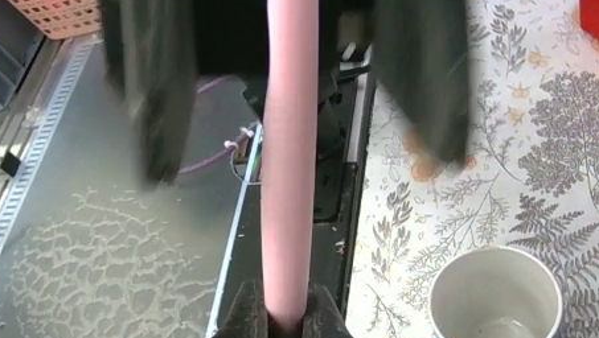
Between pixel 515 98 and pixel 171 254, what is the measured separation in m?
0.390

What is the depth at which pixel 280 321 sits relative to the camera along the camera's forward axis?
0.366 ft

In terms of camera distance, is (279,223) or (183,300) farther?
(183,300)

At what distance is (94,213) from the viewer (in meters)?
0.696

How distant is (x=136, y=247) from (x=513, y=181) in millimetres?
404

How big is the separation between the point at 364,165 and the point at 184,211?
209 mm

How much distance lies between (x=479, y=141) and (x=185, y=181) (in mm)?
329

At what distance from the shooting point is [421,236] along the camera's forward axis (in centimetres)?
52.4

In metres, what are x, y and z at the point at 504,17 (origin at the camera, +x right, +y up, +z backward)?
(0.224, 0.164, -0.647)

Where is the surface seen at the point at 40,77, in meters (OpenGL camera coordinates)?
(-0.418, 0.147, -0.932)

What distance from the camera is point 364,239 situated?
1.781ft

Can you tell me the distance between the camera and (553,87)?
0.569m

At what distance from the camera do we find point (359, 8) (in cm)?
15.6

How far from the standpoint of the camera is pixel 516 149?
543mm

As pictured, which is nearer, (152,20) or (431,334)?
(152,20)

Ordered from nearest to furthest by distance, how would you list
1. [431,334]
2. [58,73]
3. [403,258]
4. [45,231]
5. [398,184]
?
[431,334]
[403,258]
[398,184]
[45,231]
[58,73]

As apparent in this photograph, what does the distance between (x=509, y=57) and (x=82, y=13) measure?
25.10 inches

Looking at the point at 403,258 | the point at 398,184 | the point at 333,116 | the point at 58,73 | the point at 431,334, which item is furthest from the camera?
the point at 58,73

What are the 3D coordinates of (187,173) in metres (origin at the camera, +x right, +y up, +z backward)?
(-0.133, -0.006, -0.679)

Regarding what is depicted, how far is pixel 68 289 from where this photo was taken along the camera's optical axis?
2.098 ft

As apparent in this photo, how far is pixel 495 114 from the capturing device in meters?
0.576

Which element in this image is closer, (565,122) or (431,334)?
(431,334)

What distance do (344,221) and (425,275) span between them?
0.100 meters
